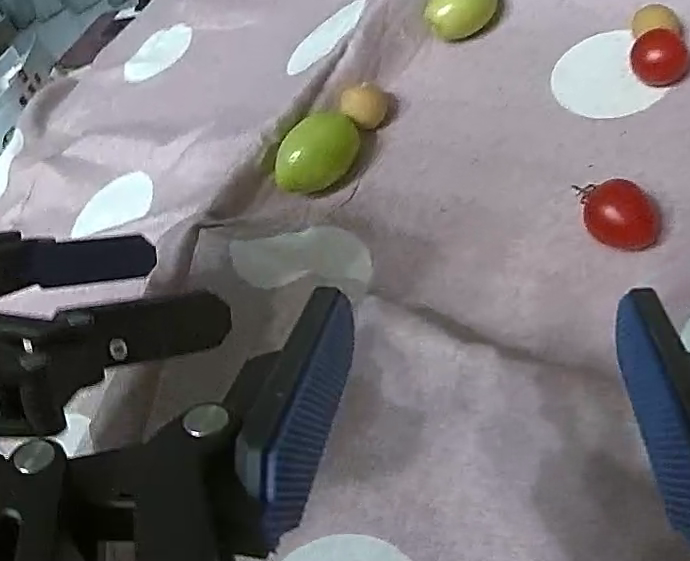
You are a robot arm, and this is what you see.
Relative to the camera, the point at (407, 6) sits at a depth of 0.36 m.
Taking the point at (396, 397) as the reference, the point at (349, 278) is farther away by 0.06 m.
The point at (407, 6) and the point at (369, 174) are 0.12 m apart.
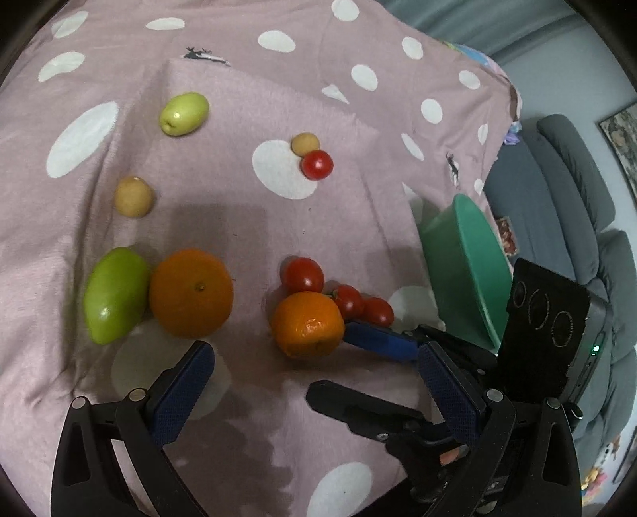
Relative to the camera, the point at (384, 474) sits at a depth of 0.16 m.
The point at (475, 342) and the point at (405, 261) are 0.11 m apart.
